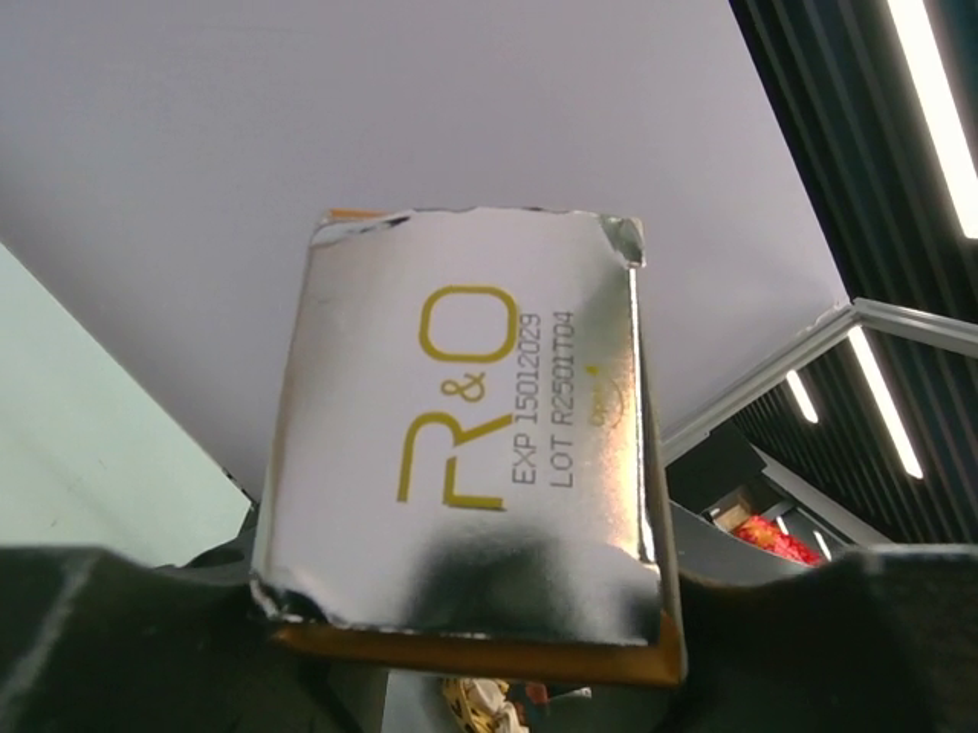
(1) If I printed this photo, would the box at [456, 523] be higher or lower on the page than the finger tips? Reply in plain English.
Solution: In the photo, the box at [456, 523] appears lower than the finger tips.
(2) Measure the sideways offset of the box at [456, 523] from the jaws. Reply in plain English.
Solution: The off-center distance of the box at [456, 523] from the gripper centerline is 0.2 cm to the left.
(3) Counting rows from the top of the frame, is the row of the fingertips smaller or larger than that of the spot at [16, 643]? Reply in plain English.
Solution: The row number is smaller for the fingertips.
